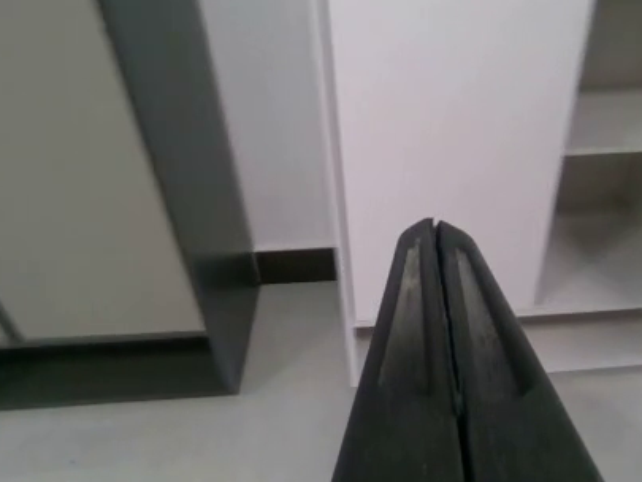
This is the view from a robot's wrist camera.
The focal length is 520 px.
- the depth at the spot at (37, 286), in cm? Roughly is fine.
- Roughly 62cm.
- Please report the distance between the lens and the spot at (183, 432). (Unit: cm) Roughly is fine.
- The spot at (183, 432) sits about 70cm away.
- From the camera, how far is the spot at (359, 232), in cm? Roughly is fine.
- The spot at (359, 232) sits about 56cm away.
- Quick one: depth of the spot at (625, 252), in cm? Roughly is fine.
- Somewhere near 67cm.
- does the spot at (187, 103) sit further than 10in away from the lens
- Yes
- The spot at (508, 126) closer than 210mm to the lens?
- No
